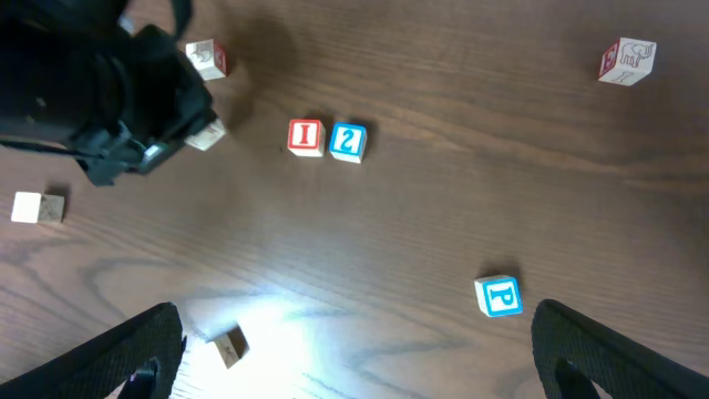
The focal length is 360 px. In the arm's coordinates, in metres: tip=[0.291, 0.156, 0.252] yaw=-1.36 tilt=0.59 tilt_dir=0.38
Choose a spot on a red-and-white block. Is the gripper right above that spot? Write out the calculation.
Red-and-white block: pixel (306, 132)
Going straight down, the gripper lands at: (383, 274)
Offset right in the picture ~ -0.072 m
Offset up in the picture ~ 0.136 m
Picture right, in the arm's axes = (cos(yaw), sin(yaw)) = (cos(-1.36), sin(-1.36)) = (0.209, -0.978)
Picture up, in the arm's axes = (-sin(yaw), cos(yaw)) = (0.978, 0.209)
Move = offset right * picture right + offset up * picture up = -0.072 * (0.209, -0.978) + 0.136 * (0.978, 0.209) = (0.118, 0.099) m
New position = tip + move = (0.291, 0.156) + (0.118, 0.099) = (0.409, 0.255) m
Distance to move = sqrt(0.118**2 + 0.099**2) = 0.154 m
Lined up (within 0.02 m)? 0.154 >= 0.02, so no
